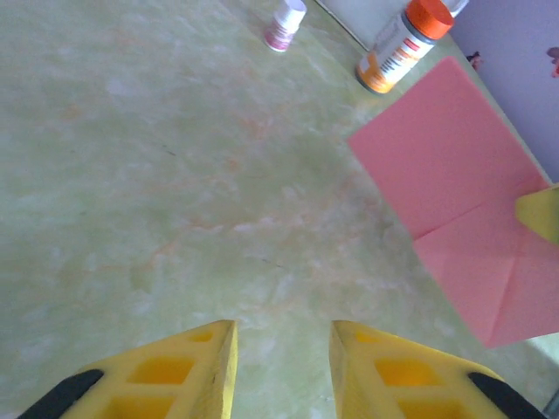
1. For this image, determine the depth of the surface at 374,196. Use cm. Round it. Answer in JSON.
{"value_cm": 35}
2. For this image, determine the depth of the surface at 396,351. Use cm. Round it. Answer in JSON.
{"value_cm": 7}
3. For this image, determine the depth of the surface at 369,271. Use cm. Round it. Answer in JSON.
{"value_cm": 31}
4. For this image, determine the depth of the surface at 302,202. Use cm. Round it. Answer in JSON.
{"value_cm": 31}
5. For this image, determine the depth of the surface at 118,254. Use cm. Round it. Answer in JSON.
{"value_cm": 22}
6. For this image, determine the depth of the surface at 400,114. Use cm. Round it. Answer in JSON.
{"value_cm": 26}
